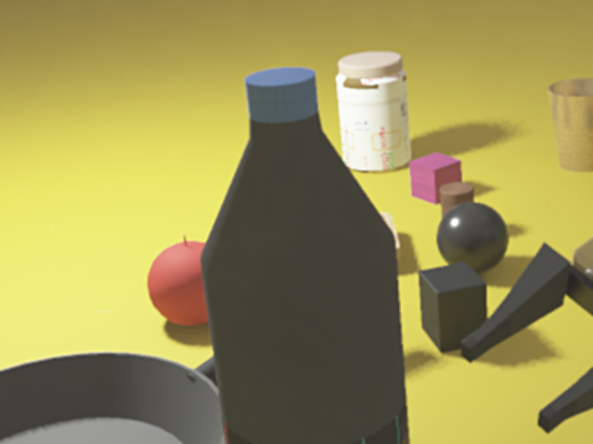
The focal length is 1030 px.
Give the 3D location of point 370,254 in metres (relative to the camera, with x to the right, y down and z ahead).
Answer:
(0.031, 0.014, 0.435)

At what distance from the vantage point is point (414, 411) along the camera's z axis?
75.1cm

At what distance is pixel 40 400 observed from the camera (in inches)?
30.65

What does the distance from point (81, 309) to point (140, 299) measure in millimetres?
54

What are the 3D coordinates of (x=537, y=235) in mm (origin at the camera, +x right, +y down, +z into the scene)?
(239, 13, 1017)

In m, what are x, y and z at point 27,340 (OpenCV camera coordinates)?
(-0.236, 0.104, 0.915)

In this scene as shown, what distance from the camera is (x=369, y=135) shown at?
120.7cm

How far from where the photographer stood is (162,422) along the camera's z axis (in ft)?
2.481

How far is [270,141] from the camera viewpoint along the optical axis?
0.429 m

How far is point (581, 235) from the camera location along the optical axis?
3.302 ft

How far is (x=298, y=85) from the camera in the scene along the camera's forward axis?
16.59 inches

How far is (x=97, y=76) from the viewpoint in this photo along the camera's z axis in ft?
6.031

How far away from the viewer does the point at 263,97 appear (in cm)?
42.3
